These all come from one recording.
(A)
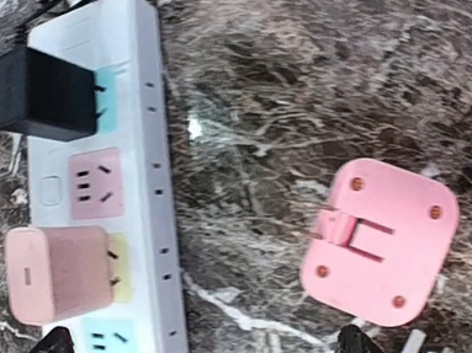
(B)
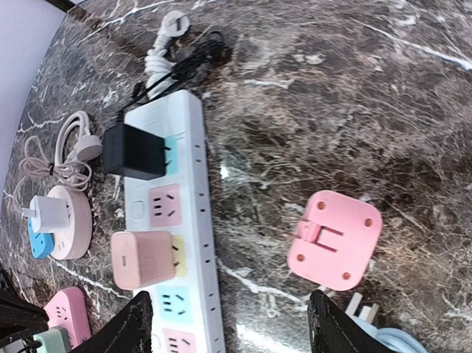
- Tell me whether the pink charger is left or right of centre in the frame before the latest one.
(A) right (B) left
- (A)
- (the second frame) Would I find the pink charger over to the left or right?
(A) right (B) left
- (A)
